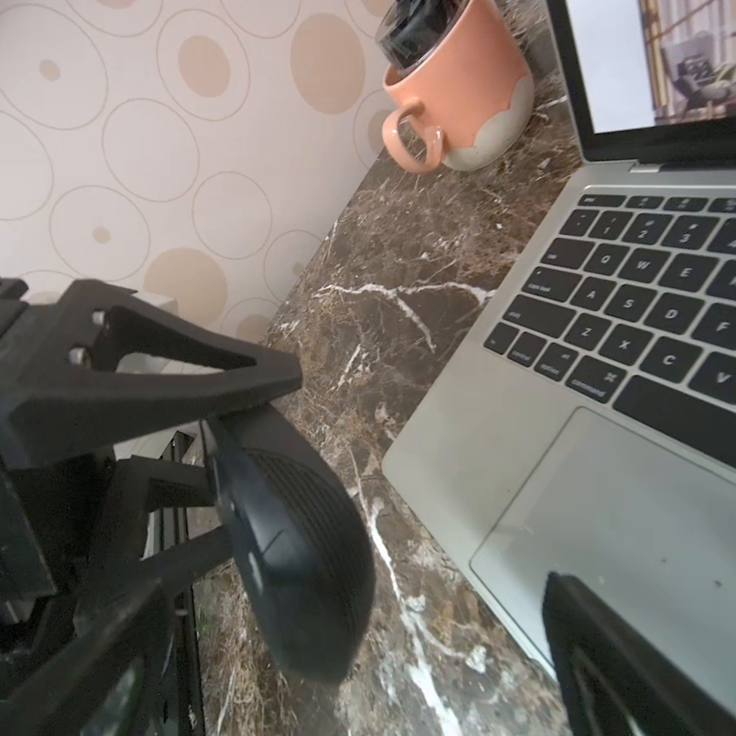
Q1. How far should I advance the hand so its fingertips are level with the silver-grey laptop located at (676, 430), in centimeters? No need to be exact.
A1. 7

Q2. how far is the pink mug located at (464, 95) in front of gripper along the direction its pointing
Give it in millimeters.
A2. 277

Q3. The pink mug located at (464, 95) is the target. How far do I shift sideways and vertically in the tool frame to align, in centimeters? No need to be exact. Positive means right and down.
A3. 7, -12

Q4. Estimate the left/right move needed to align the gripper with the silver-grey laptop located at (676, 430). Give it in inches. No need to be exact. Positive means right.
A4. 5

